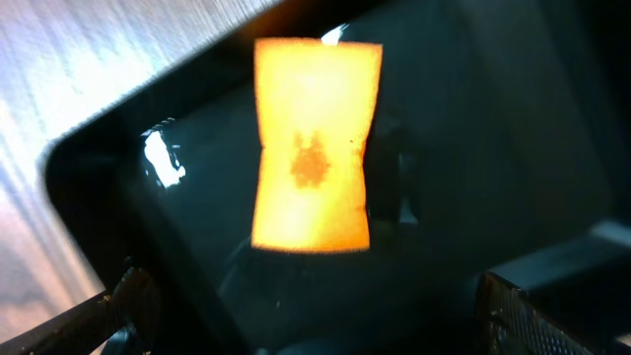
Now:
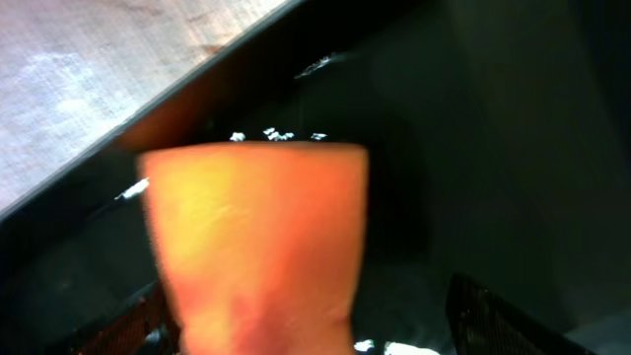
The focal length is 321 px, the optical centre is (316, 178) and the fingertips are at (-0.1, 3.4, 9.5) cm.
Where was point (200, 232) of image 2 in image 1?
[282, 89]
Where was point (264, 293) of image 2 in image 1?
[314, 130]
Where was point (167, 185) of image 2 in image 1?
[268, 59]
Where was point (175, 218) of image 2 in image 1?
[270, 80]
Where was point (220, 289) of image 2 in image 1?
[288, 125]
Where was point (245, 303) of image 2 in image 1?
[302, 136]
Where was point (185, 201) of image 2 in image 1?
[277, 70]
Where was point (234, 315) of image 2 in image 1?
[295, 139]
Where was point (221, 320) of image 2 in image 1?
[288, 142]
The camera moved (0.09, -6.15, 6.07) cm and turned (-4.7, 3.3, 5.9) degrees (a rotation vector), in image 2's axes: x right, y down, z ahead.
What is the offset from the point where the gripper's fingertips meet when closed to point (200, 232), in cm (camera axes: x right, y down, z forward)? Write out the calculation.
Match in image 1: (282, 89)
Lens distortion: small
With the camera's turn undone = (282, 89) rotated by (4.7, -3.3, -5.9) degrees = (251, 64)
Parallax in y = 64 − 232 = -168 px
Pixels from centre = 64 − 178 = -114 px
Depth = (focal length × move down − pixels from centre × move ahead) / parallax = (321 × (-6.15) − (-114) × 6.07) / (-168) = (-1974.15 − (-691.98)) / (-168) = -1282.17 / (-168) = 7.6 cm
Right of the camera = (x − centre x) × depth / focal length = (200 − 316) × 7.6 / 321 = -2.7 cm
Down from the camera = (y − centre y) × depth / focal length = (232 − 178) × 7.6 / 321 = 1.3 cm
From the fingertips = (right, down, depth) − fingertips = (-2.7, 1.3, 7.6) − (-0.1, 3.4, 9.5) = (-2.6, -2.1, -1.9) cm
Would closing now pinch that exact spot? no
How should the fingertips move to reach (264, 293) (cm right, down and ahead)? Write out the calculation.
Match in image 1: (314, 130)
Lens distortion: small
With the camera's turn undone = (314, 130) rotated by (4.7, -3.3, -5.9) degrees = (289, 104)
Parallax in y = 104 − 293 = -189 px
Pixels from centre = 104 − 178 = -74 px
Depth = (focal length × move down − pixels from centre × move ahead) / parallax = (321 × (-6.15) − (-74) × 6.07) / (-189) = (-1974.15 − (-449.18)) / (-189) = -1524.97 / (-189) = 8.1 cm
Right of the camera = (x − centre x) × depth / focal length = (264 − 316) × 8.1 / 321 = -1.3 cm
Down from the camera = (y − centre y) × depth / focal length = (293 − 178) × 8.1 / 321 = 2.9 cm
From the fingertips = (right, down, depth) − fingertips = (-1.3, 2.9, 8.1) − (-0.1, 3.4, 9.5) = (-1.2, -0.5, -1.4) cm
Would closing now pinch that exact spot? maybe
